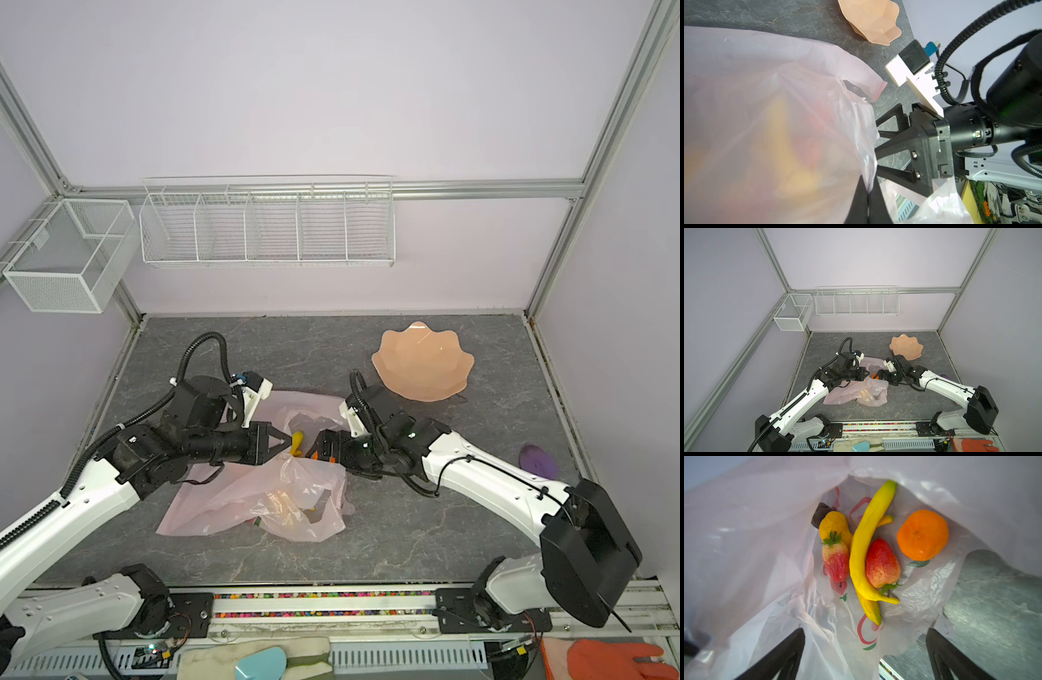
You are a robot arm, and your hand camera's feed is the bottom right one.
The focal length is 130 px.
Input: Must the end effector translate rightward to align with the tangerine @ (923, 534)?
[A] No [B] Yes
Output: [B] Yes
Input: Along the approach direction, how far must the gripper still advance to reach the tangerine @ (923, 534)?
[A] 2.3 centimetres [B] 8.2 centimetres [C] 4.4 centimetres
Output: [B] 8.2 centimetres
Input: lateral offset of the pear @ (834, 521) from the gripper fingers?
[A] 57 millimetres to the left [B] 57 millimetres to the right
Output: [A] 57 millimetres to the left
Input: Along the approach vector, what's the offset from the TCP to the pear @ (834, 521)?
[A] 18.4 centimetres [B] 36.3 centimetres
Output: [A] 18.4 centimetres
